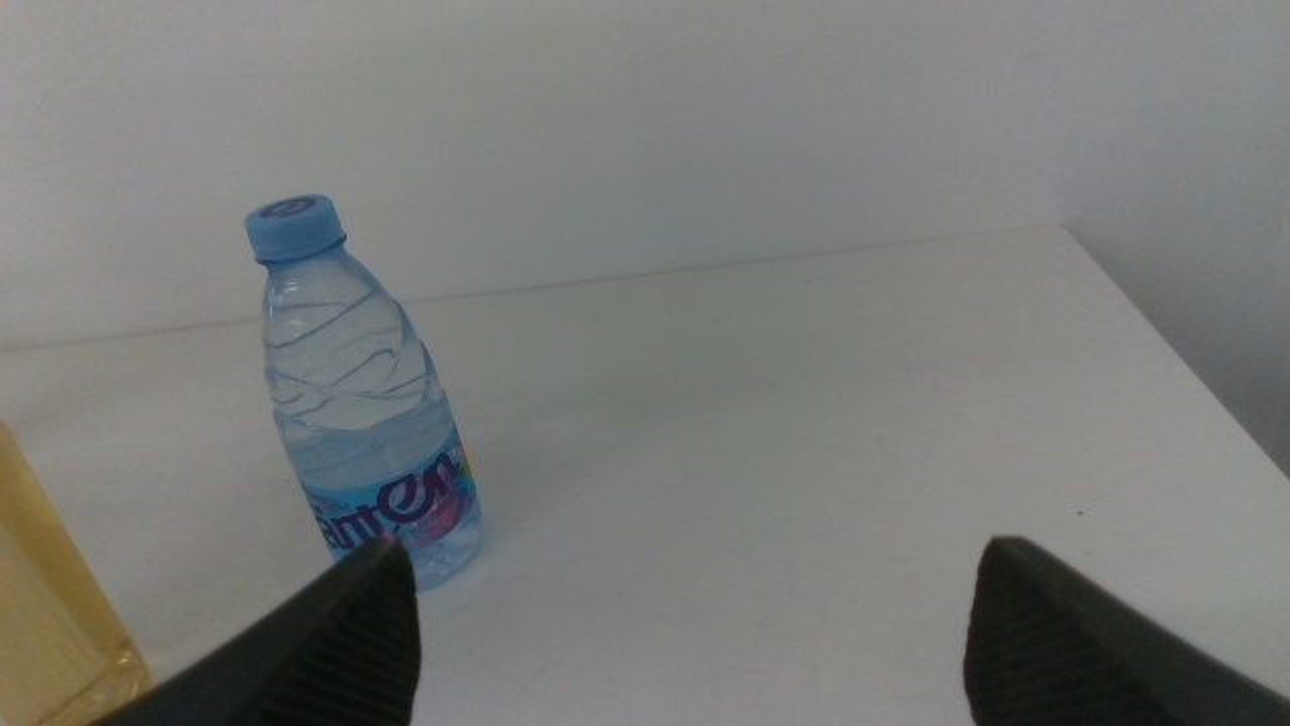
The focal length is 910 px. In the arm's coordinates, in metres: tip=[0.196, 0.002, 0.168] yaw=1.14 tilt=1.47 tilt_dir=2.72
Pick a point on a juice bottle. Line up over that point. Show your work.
Juice bottle: at (41, 593)
Going straight down, the gripper lands: below the picture
Error right in the picture ≈ -0.237 m
Error up in the picture ≈ 0.159 m
Picture right, in the arm's axes = (cos(yaw), sin(yaw)) = (cos(1.14), sin(1.14)) = (0.418, 0.909)
Picture up, in the arm's axes = (-sin(yaw), cos(yaw)) = (-0.909, 0.418)
Move = error right * picture right + error up * picture up = -0.237 * (0.418, 0.909) + 0.159 * (-0.909, 0.418) = (-0.244, -0.149) m
Target = tip + move = (0.196, 0.002) + (-0.244, -0.149) = (-0.048, -0.147) m
Length of the move = sqrt((-0.244)^2 + (-0.149)^2) = 0.286 m
Lined up before the move (within 0.02 m)? 0.286 >= 0.02, so no
